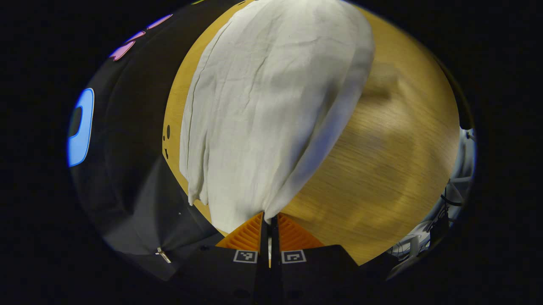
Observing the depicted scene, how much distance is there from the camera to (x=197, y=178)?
0.721 feet

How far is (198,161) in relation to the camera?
0.698 feet

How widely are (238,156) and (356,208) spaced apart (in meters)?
0.139

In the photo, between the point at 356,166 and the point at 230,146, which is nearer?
the point at 356,166

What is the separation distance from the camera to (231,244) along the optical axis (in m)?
0.074

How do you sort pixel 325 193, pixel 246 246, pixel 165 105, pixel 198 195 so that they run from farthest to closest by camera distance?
pixel 165 105
pixel 198 195
pixel 325 193
pixel 246 246

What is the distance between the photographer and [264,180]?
13.9cm

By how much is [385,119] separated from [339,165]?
5.8 cm

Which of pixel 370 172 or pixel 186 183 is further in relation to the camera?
pixel 186 183

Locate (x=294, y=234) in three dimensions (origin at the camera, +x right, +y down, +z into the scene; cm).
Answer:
(1.8, 7.2, 9.1)

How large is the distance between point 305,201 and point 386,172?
0.258 feet

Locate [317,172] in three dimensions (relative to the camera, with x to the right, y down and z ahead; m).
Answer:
(0.039, 0.017, 0.110)

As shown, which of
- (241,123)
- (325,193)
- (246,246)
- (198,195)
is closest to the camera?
(246,246)

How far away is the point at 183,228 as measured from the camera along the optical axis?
0.432 meters

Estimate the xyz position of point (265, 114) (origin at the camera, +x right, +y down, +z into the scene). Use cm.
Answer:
(-0.6, -4.6, 12.8)

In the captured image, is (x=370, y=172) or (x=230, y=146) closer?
(x=370, y=172)

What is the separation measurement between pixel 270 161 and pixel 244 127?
0.052 metres

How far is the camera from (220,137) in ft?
0.558

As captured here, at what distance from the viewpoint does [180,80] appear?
0.311 m

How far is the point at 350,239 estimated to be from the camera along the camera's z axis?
93 millimetres

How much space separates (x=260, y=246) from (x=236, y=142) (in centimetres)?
12.4

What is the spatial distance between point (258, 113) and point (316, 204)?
0.380 ft

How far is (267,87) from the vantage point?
4.82 inches
